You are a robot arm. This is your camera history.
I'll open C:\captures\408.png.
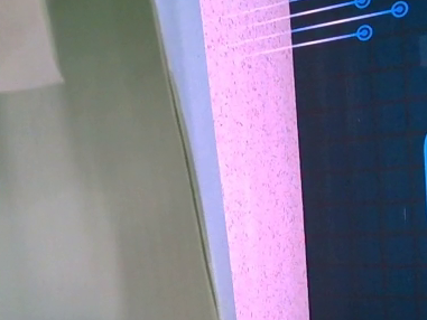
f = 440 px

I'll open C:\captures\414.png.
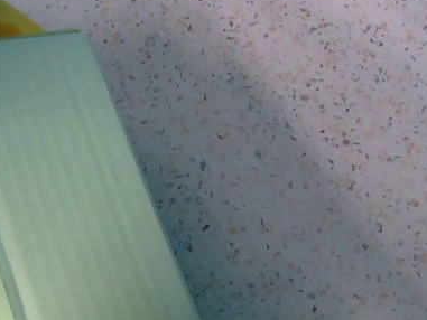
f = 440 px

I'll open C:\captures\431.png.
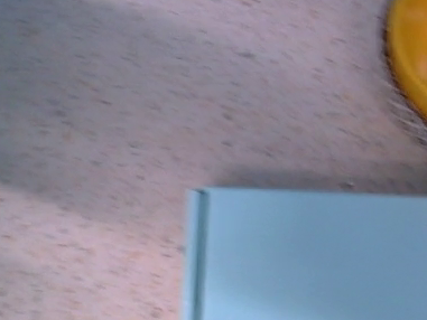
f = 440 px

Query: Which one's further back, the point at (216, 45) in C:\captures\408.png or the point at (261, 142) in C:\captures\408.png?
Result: the point at (261, 142) in C:\captures\408.png
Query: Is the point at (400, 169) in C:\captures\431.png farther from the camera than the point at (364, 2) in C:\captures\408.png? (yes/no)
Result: no
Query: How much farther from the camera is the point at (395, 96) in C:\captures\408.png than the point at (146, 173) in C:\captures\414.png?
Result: 28.8cm
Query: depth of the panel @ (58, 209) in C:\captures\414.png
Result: approx. 10.6cm
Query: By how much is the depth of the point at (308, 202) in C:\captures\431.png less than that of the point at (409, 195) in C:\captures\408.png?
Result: 28.1cm
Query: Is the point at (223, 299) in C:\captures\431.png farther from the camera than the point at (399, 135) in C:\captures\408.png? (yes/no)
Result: no
